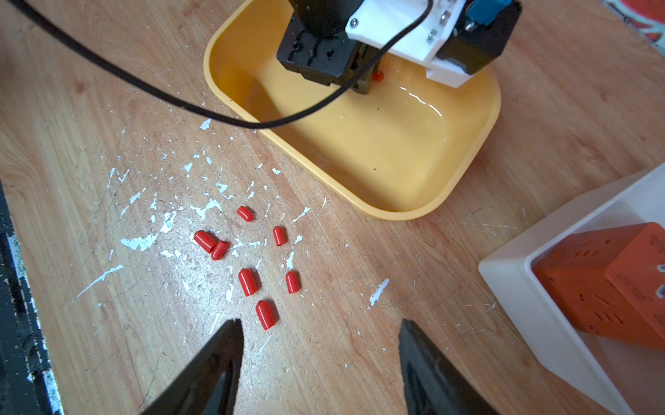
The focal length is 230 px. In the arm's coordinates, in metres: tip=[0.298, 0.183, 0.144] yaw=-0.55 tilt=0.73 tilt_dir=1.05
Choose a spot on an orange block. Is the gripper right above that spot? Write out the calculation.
Orange block: pixel (601, 273)
Going straight down, the gripper lands at: (329, 299)
Gap right in the picture ~ 0.188 m
Gap up in the picture ~ 0.025 m
Picture right, in the arm's axes = (cos(yaw), sin(yaw)) = (cos(-0.55), sin(-0.55)) = (0.853, -0.523)
Picture up, in the arm's axes = (-sin(yaw), cos(yaw)) = (0.523, 0.853)
Move = gap right * picture right + gap up * picture up = 0.188 * (0.853, -0.523) + 0.025 * (0.523, 0.853) = (0.173, -0.077) m
New position = tip + move = (0.298, 0.183) + (0.173, -0.077) = (0.471, 0.106) m
Distance to move = sqrt(0.173**2 + (-0.077)**2) = 0.189 m
Lined up (within 0.02 m)? 0.189 >= 0.02, so no
